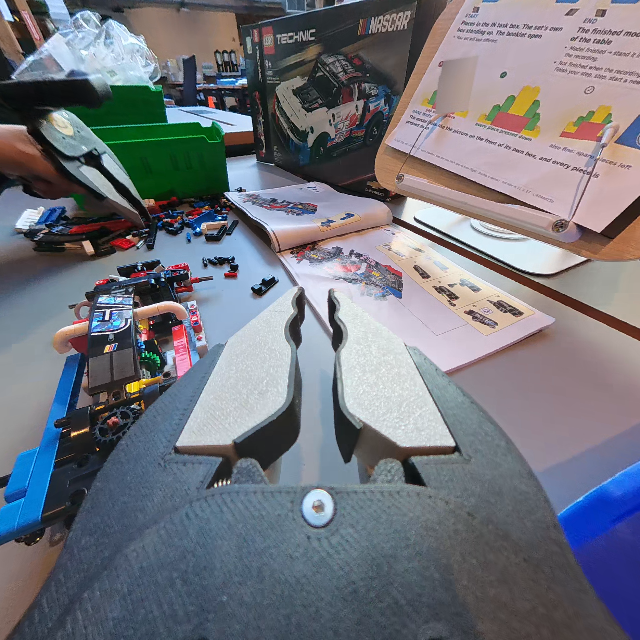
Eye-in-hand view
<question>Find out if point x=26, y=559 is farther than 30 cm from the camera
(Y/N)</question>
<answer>N.</answer>
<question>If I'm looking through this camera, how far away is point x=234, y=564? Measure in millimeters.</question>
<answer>43</answer>
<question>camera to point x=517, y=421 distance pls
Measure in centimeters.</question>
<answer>19.3</answer>
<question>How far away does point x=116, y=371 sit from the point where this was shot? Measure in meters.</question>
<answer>0.150</answer>
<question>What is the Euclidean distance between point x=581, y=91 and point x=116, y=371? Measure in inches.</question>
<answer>17.5</answer>
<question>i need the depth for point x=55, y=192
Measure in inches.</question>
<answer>14.8</answer>
